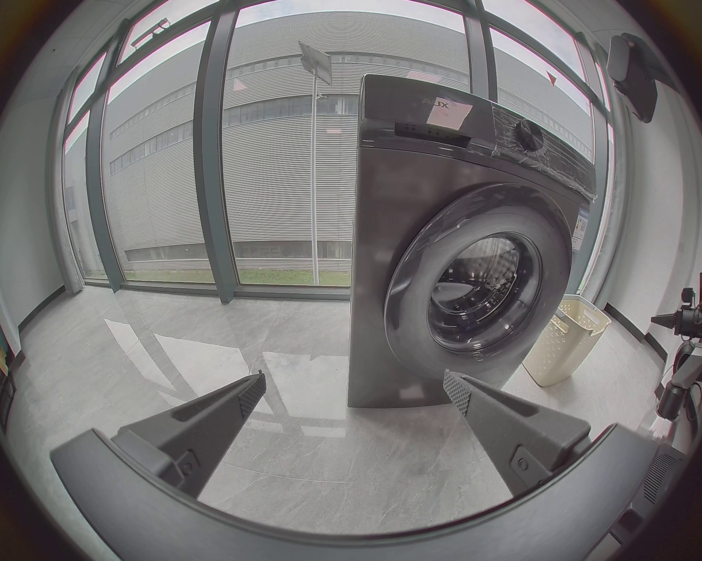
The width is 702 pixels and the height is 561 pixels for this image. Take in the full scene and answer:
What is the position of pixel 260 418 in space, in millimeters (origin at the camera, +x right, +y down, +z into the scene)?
(-299, 462, 503)

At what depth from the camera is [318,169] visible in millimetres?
902

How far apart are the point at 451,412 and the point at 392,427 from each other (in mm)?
223

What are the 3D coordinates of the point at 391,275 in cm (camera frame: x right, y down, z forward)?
(7.2, -0.7, 33.3)

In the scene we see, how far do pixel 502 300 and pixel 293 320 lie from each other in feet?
3.030

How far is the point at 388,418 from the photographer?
0.537m

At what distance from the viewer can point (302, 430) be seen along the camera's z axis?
0.488 metres

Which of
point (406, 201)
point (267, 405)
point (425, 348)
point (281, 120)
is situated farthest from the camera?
point (281, 120)

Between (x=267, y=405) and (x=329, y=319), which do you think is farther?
(x=329, y=319)

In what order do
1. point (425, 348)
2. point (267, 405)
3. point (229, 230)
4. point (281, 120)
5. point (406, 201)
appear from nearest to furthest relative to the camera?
point (406, 201), point (425, 348), point (267, 405), point (281, 120), point (229, 230)

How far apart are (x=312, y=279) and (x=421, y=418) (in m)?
0.946

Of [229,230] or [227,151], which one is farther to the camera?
[229,230]

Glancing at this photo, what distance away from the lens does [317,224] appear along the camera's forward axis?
103.8 centimetres

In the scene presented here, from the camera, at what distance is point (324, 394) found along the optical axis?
61.3cm

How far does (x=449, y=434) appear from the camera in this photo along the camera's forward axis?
46.6 centimetres

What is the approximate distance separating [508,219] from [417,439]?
2.108 feet

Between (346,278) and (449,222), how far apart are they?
955mm

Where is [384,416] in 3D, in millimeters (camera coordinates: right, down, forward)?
(112, 459, 545)

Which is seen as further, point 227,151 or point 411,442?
point 227,151

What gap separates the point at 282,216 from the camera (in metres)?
1.012

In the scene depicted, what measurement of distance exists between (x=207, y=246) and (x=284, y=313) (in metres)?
0.596

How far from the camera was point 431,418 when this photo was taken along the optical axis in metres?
0.526

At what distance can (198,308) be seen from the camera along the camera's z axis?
1014mm
